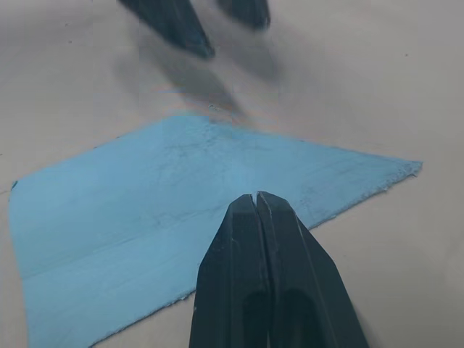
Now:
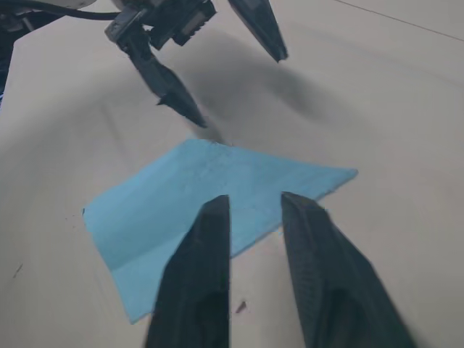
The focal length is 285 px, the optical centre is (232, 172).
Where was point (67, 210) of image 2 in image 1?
out of view
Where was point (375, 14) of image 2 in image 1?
out of view
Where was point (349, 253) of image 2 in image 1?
on the gripper
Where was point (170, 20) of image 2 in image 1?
out of view
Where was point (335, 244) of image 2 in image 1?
on the gripper
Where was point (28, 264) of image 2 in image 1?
out of view
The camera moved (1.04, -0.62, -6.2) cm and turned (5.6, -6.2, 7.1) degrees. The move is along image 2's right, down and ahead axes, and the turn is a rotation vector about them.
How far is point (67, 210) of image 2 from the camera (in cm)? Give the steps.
In image 1: out of view, so can't triangulate
Depth ≈ 21.3 cm
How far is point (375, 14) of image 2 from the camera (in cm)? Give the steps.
In image 1: out of view, so can't triangulate
Depth ≈ 27.2 cm
